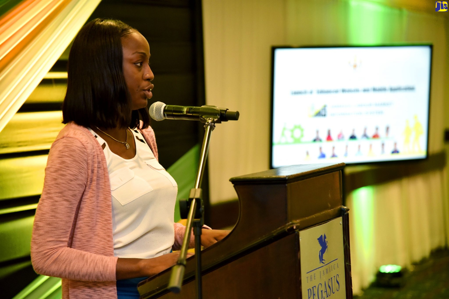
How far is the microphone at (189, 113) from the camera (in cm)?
236.7
